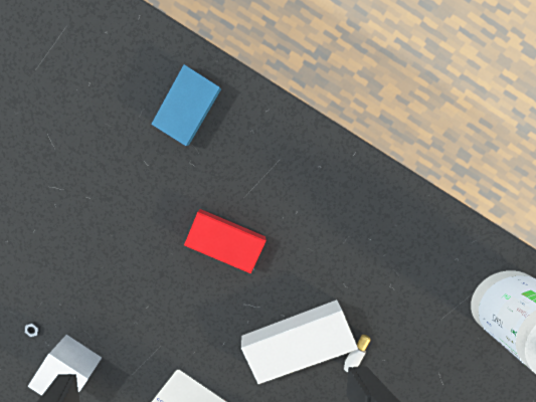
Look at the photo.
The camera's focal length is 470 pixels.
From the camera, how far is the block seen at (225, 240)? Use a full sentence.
Looking through the camera, the block seen at (225, 240) is about 0.413 metres away.

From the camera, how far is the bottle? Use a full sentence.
Looking through the camera, the bottle is about 0.348 metres away.

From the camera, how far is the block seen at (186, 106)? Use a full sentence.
Looking through the camera, the block seen at (186, 106) is about 0.385 metres away.

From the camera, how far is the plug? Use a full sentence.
Looking through the camera, the plug is about 0.437 metres away.

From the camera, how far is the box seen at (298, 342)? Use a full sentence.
Looking through the camera, the box seen at (298, 342) is about 0.422 metres away.

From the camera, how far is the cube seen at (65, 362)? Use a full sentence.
Looking through the camera, the cube seen at (65, 362) is about 0.440 metres away.

